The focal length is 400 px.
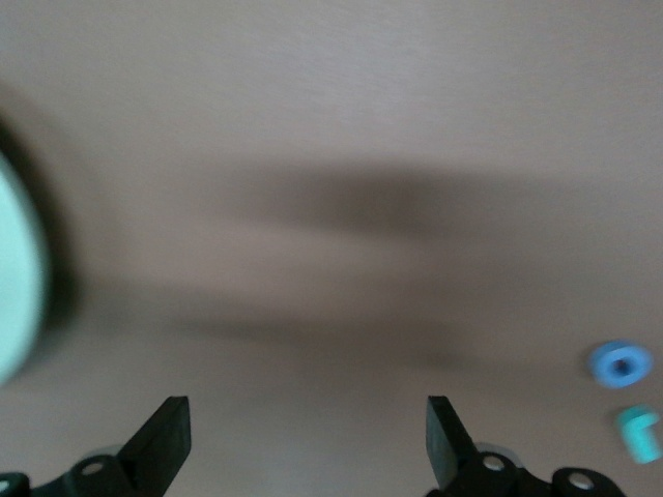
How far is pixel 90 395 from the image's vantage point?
0.254m

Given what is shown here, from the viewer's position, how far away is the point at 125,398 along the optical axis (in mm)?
252

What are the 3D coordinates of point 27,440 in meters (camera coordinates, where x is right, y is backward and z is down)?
(-0.208, -0.269, 0.127)

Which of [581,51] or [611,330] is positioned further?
[611,330]

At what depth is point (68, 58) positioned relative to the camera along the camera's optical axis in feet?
0.631

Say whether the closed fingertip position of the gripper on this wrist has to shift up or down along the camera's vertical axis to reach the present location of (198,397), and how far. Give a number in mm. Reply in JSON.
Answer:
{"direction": "down", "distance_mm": 27}

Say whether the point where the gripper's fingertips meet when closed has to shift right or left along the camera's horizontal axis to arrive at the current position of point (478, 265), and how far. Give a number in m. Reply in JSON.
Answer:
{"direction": "right", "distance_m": 0.085}

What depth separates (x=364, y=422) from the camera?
0.244m

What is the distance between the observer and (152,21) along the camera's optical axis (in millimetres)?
184

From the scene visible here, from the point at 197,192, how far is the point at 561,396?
0.232 metres

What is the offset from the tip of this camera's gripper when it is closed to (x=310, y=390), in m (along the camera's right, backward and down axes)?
(-0.004, -0.075, 0.020)

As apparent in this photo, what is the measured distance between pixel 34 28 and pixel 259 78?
0.109 meters

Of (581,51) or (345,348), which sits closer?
(581,51)

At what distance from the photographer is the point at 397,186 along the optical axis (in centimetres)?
19.9

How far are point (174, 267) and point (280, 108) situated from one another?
0.342 ft

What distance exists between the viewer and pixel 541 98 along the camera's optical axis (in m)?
0.181

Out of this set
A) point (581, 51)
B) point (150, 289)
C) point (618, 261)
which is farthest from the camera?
point (150, 289)

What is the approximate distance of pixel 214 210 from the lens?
210mm

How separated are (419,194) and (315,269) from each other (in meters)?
0.067

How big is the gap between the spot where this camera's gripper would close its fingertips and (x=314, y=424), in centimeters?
9.3

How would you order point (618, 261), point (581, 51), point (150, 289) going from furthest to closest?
point (150, 289)
point (618, 261)
point (581, 51)

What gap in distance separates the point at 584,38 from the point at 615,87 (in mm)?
26

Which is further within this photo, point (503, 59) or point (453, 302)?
point (453, 302)

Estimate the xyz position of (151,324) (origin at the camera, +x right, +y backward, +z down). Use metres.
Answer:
(-0.107, -0.234, 0.042)

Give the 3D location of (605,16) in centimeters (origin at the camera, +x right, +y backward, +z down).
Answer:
(11.5, -17.0, -10.1)

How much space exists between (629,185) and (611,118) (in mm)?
34

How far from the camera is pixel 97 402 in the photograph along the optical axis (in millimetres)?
255
